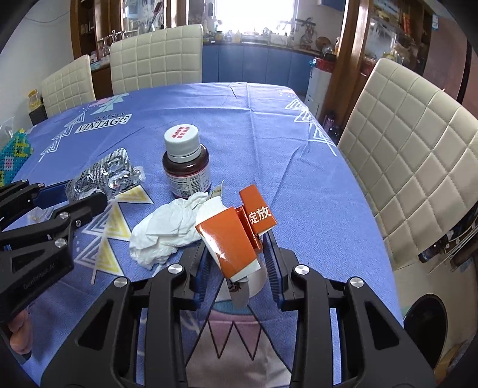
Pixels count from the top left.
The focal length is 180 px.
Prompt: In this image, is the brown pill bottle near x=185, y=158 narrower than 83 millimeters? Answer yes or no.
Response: Yes

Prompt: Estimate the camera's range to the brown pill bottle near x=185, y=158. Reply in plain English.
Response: 146 millimeters from the camera.

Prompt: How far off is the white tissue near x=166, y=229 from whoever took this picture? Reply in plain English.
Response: It's roughly 135 millimeters from the lens.

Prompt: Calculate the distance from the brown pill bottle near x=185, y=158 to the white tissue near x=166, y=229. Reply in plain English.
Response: 60 millimeters

